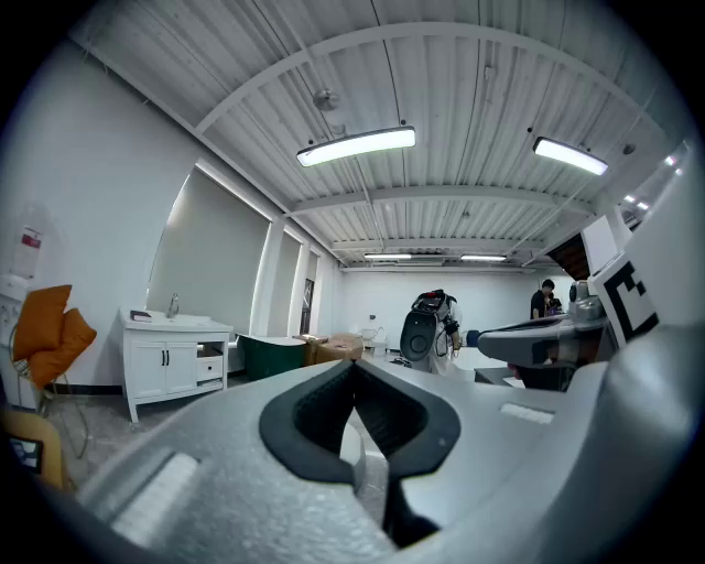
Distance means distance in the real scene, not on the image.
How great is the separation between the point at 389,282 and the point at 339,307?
5.205ft

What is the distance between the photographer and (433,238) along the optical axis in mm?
3160

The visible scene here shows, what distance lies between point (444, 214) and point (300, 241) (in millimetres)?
2690

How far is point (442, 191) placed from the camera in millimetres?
1795

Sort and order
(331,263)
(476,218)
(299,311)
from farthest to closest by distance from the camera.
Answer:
(331,263)
(299,311)
(476,218)

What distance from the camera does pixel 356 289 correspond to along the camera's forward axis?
4.832m

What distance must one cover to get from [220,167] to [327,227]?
2.104 m

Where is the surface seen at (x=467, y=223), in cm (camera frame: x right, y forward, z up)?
(206.7, 249.7, 103.7)

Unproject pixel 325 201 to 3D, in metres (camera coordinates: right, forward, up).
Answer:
(-0.368, 2.325, 1.204)

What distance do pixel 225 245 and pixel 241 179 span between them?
2.984 ft

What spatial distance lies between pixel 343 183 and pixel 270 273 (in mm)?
1696

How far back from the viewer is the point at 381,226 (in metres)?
3.006

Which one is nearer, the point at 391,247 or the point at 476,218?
the point at 476,218

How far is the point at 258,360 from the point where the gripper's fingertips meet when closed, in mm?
2024

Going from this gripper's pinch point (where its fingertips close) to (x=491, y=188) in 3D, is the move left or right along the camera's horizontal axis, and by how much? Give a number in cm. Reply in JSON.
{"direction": "right", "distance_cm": 179.8}

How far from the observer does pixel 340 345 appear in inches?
106.26

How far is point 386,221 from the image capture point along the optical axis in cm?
284.8

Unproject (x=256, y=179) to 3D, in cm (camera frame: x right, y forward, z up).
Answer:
(-122.3, 179.7, 133.9)

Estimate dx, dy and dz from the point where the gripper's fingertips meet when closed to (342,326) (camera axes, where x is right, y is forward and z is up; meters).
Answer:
(-0.246, 4.585, -1.241)

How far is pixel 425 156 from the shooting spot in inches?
58.45

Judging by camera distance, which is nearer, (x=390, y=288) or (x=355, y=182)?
(x=355, y=182)

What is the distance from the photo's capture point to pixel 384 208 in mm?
2495

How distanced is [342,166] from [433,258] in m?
3.055

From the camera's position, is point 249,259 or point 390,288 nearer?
point 249,259

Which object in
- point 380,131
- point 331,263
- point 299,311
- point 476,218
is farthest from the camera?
point 331,263

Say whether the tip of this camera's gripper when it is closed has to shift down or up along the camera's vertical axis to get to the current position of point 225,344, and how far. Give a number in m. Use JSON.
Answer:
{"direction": "down", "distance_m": 0.534}

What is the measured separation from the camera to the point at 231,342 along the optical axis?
1.870 m
